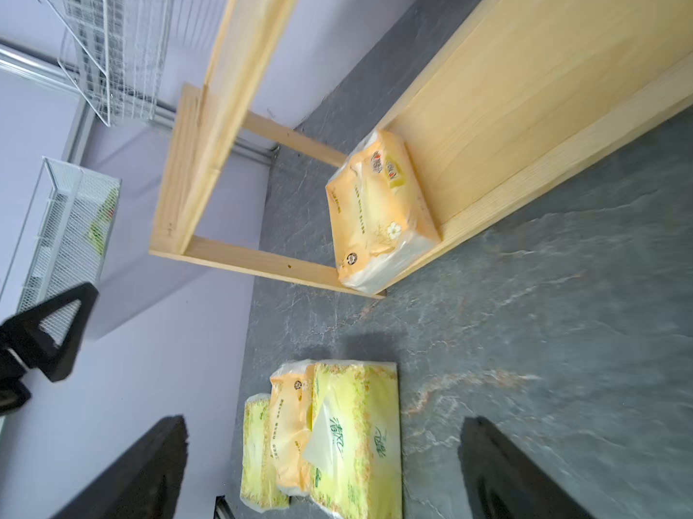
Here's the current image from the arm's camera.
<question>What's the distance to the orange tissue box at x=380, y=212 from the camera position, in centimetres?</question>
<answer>Approximately 27.6 cm</answer>
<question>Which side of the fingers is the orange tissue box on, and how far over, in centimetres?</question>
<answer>Right 4.7 cm</answer>
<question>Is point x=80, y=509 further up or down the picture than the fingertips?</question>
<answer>Down</answer>
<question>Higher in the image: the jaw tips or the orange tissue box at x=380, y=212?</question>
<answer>The orange tissue box at x=380, y=212</answer>
